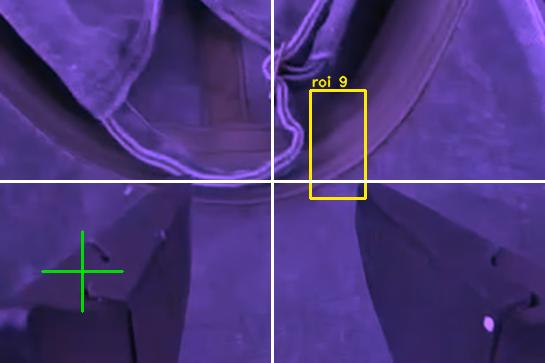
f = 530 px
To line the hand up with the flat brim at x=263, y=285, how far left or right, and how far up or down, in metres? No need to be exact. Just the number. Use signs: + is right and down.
[+0.00, +0.03]
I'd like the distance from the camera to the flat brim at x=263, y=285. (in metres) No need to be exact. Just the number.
0.14
